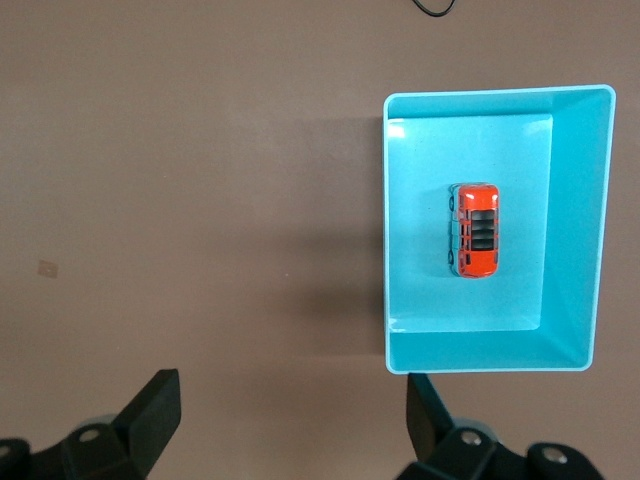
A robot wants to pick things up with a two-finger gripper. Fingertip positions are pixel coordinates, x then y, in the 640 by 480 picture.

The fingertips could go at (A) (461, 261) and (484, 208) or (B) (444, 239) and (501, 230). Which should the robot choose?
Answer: B

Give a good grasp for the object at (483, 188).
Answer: [[440, 229], [504, 227]]

